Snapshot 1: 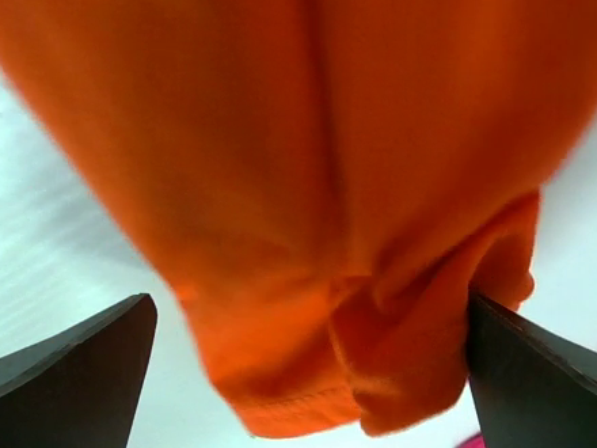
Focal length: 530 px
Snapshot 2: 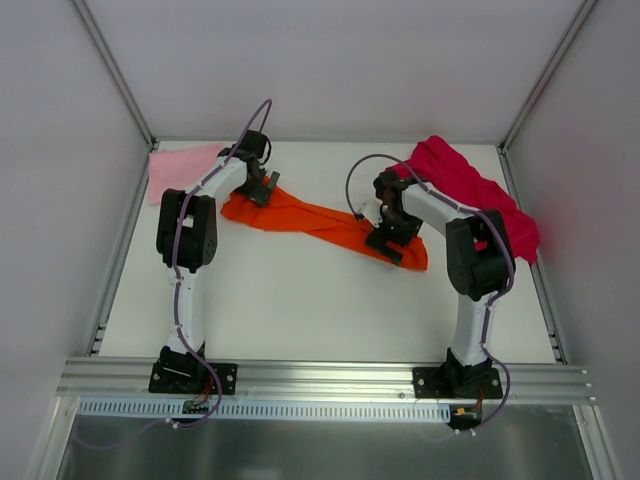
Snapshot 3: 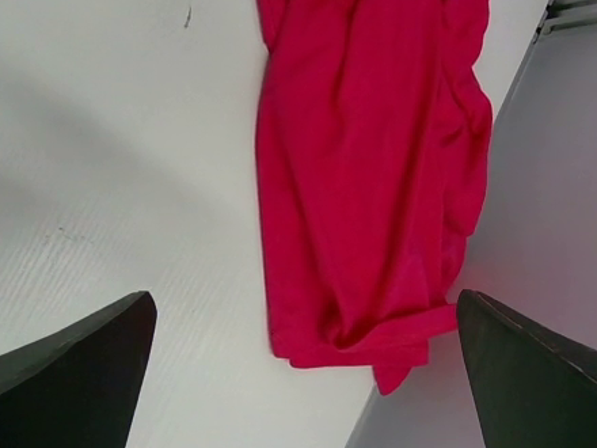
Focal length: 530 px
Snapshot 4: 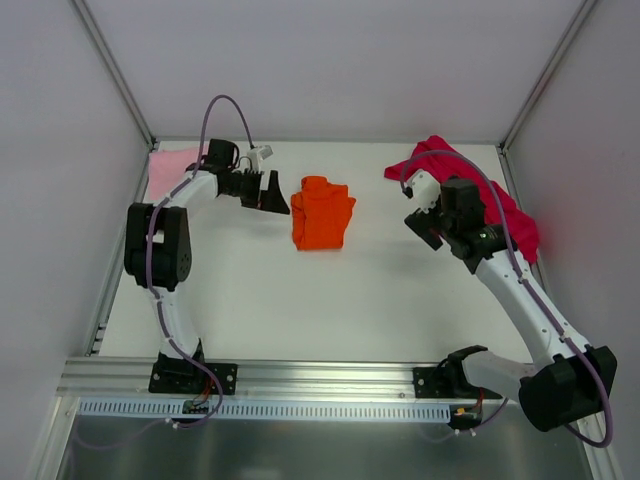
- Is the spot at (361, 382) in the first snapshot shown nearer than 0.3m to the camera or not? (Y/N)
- Y
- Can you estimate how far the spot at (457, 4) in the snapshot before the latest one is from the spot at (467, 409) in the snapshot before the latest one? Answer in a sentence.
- A straight line from the spot at (467, 409) in the snapshot before the latest one to the spot at (457, 4) in the snapshot before the latest one would be 0.328m long.
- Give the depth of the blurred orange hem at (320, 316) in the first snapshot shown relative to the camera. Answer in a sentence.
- Measured from the camera, the blurred orange hem at (320, 316) in the first snapshot shown is 0.152m away.
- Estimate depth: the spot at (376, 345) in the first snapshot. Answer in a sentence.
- The estimated depth of the spot at (376, 345) in the first snapshot from the camera is 0.140m.
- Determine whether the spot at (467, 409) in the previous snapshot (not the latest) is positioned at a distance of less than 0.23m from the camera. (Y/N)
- N
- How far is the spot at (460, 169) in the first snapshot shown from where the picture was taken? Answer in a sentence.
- The camera sees the spot at (460, 169) in the first snapshot shown at a depth of 0.121m.
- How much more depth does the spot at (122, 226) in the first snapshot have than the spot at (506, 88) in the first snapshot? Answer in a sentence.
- The spot at (122, 226) in the first snapshot is farther from the camera than the spot at (506, 88) in the first snapshot by 0.020m.
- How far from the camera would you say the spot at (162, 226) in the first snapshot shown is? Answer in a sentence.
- The spot at (162, 226) in the first snapshot shown appears at a camera distance of 0.128m.
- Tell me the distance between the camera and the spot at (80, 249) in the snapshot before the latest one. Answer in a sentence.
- From the look of it, the spot at (80, 249) in the snapshot before the latest one is 0.299m from the camera.
